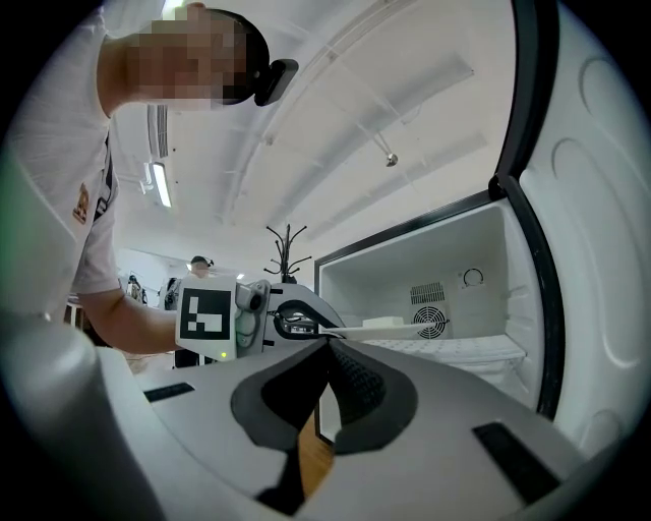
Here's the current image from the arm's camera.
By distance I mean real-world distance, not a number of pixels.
The spot at pixel (x=375, y=284) and the spot at pixel (x=222, y=183) are 14.2 feet apart.
The vector from the spot at pixel (x=330, y=276) to the spot at pixel (x=364, y=247) has a length of 0.5 feet.
The distance between the camera and the spot at pixel (x=253, y=152) comes out to 8.3 feet.
The spot at pixel (x=375, y=284) is at a depth of 1.7 feet.
The estimated depth of the spot at pixel (x=330, y=276) from the camera is 1.4 feet.
The photo places the spot at pixel (x=222, y=183) at a depth of 10.4 feet.
The spot at pixel (x=364, y=247) has a depth from the camera of 1.1 feet.
